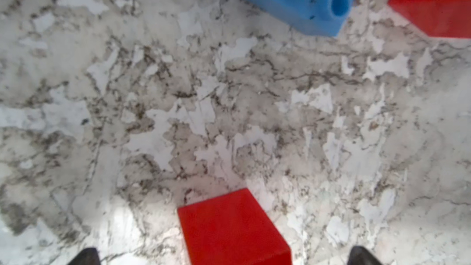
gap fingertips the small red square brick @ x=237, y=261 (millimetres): 7
